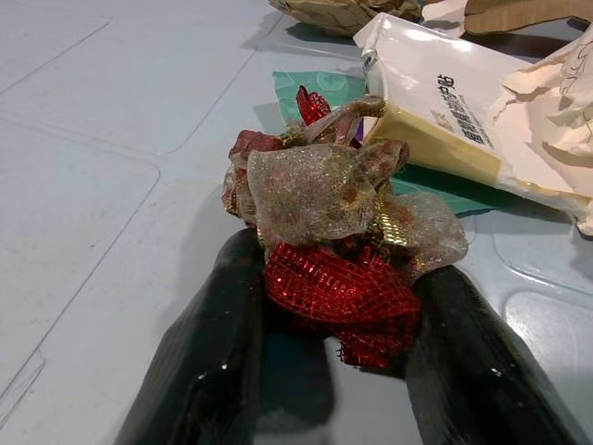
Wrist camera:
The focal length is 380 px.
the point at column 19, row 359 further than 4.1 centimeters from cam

Yes

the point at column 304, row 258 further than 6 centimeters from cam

Yes

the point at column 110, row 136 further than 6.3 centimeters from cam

Yes

